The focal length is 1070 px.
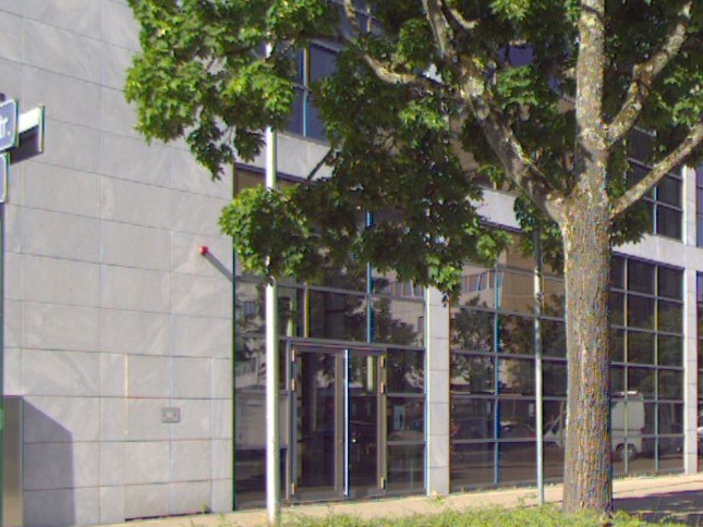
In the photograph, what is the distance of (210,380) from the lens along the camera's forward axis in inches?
657

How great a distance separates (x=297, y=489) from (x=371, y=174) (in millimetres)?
7817

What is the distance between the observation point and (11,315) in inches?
574

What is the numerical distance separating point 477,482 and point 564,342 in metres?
13.2

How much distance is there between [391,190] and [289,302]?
58.7ft

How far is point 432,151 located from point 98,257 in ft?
21.9

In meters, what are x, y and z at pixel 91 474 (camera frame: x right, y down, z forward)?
(-3.55, 2.80, 15.12)

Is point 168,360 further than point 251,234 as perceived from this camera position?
Yes

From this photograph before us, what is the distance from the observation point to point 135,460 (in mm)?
15654

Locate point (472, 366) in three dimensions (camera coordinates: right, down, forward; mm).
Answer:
(7887, 6333, 68519)

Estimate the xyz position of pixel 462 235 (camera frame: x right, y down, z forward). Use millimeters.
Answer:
(1104, -257, 10511)

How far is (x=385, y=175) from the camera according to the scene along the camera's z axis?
11672 mm

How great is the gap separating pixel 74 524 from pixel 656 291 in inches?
686

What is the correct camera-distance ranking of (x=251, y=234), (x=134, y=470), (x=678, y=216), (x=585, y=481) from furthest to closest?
1. (x=678, y=216)
2. (x=134, y=470)
3. (x=251, y=234)
4. (x=585, y=481)

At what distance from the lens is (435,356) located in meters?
20.5

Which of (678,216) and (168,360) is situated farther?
(678,216)

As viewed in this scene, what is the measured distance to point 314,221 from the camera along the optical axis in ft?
39.4

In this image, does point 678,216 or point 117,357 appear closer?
point 117,357

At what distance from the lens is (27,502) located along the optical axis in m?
14.4

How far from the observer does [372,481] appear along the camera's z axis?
19.1 metres

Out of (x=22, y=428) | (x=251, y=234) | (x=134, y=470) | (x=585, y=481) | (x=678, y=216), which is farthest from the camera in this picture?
(x=678, y=216)

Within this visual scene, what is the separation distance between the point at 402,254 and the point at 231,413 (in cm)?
704

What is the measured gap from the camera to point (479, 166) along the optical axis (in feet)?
36.5
